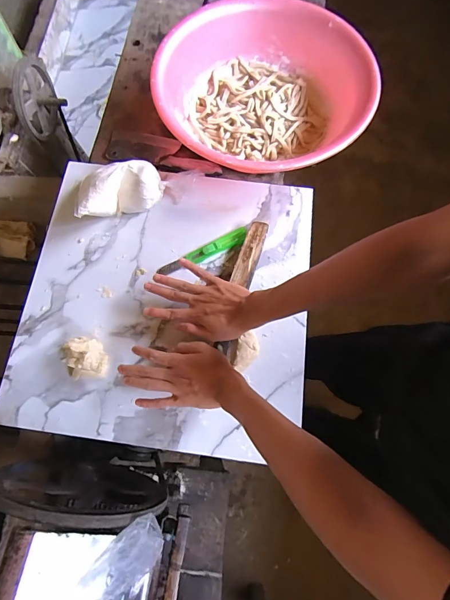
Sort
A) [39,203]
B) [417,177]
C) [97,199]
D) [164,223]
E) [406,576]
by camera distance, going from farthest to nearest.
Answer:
[417,177] → [39,203] → [164,223] → [97,199] → [406,576]

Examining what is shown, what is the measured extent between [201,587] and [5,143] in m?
1.14

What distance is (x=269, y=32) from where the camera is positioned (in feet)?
2.35

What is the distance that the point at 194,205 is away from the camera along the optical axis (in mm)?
657

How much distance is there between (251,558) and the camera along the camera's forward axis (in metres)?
1.21

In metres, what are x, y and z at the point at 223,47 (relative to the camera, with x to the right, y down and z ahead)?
(-0.003, -0.569, 0.723)

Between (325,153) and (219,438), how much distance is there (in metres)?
0.50

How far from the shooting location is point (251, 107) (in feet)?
2.30

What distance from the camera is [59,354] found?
0.57m

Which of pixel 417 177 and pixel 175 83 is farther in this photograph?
pixel 417 177

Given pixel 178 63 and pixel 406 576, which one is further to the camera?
pixel 178 63

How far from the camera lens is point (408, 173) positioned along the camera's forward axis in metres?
1.73

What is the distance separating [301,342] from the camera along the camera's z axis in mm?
592

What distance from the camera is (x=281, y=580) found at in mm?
1185

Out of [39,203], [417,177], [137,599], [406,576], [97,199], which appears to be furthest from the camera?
[417,177]

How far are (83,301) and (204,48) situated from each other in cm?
60.1

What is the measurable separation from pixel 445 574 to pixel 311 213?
55.3cm

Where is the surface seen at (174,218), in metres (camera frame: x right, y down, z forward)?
(-0.100, -0.161, 0.649)

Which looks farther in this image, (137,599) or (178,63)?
(178,63)

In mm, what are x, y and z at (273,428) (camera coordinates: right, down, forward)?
(54, 144, 403)

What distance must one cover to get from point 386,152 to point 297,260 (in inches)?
58.80

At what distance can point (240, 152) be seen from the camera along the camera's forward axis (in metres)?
0.69

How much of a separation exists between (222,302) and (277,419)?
7.67 inches
